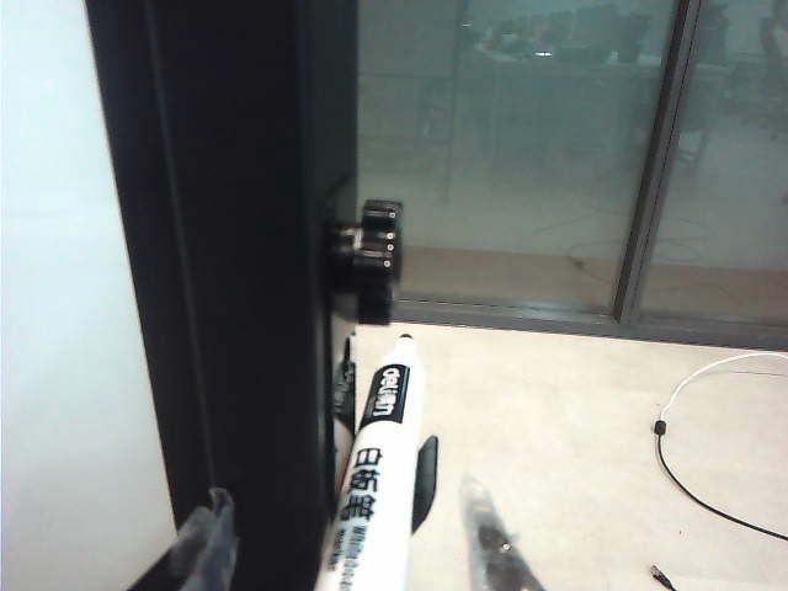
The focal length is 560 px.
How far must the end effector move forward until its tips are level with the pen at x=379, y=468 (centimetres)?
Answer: 1.4 cm.
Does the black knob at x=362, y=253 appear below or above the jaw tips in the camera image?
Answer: Above.
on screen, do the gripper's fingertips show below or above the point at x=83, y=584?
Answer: Above.
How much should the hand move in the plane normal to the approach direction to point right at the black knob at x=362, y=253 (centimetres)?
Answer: Right by 0.3 cm; up by 4.2 cm.
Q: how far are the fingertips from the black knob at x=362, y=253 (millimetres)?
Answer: 45 mm.
